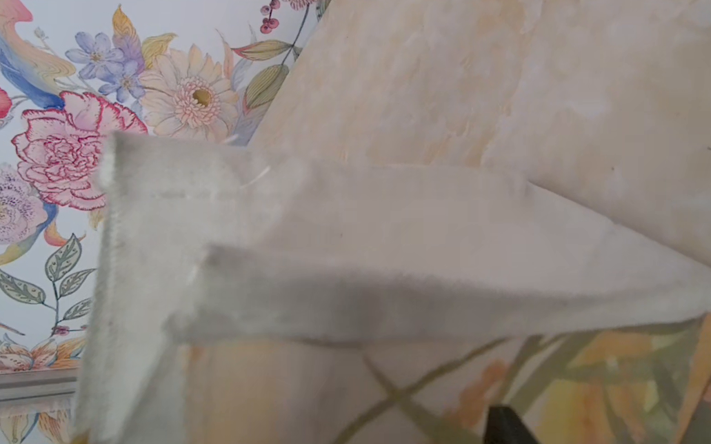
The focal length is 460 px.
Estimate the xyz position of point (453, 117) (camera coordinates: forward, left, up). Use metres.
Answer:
(0.326, -0.070, 0.072)

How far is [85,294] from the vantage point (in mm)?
673

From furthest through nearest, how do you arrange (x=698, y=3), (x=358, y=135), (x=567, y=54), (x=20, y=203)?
(x=20, y=203) > (x=358, y=135) > (x=567, y=54) > (x=698, y=3)

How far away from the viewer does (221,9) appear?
1.471 feet

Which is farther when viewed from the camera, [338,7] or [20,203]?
[20,203]

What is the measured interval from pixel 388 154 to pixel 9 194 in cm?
42.7

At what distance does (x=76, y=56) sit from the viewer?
0.431m

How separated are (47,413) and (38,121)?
0.500 meters

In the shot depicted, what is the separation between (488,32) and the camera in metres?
0.310

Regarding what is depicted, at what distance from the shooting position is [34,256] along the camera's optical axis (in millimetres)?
587

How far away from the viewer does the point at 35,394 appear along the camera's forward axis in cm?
74.8

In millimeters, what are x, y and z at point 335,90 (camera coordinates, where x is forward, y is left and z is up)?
(436, 19, 120)

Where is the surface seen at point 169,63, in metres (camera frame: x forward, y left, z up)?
(0.469, 0.191, 0.154)

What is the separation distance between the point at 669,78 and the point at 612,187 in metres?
0.058

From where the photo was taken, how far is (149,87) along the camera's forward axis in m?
0.481

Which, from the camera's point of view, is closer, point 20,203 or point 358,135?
point 358,135

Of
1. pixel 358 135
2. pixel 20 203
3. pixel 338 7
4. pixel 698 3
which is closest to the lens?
pixel 698 3

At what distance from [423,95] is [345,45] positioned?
0.404 ft

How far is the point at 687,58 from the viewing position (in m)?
0.221

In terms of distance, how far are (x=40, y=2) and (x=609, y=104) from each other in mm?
448

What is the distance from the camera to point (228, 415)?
71mm

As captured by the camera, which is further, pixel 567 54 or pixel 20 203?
pixel 20 203

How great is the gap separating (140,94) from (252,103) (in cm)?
12.1
